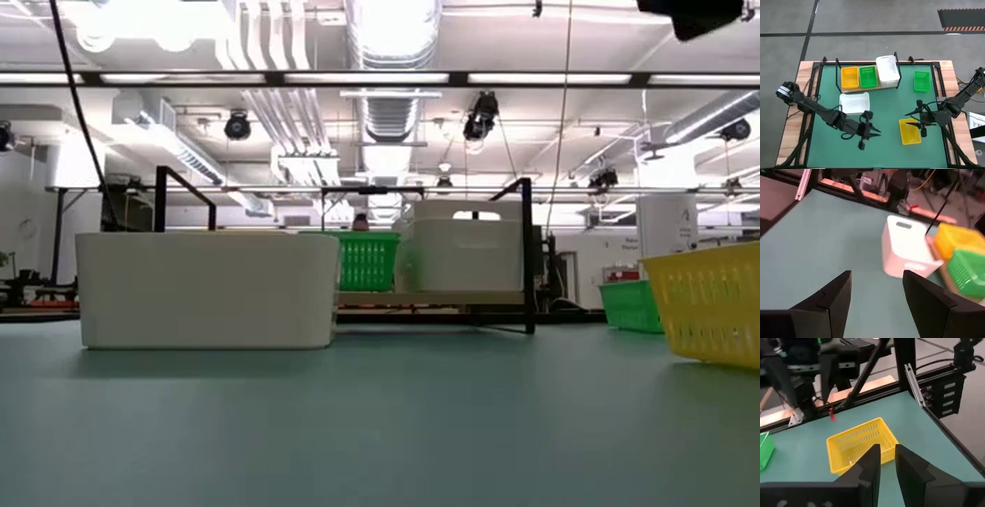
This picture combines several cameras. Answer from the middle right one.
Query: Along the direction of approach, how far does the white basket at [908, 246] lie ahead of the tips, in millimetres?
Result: 308 millimetres
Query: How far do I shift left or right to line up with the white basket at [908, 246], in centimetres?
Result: Right by 10.4 centimetres
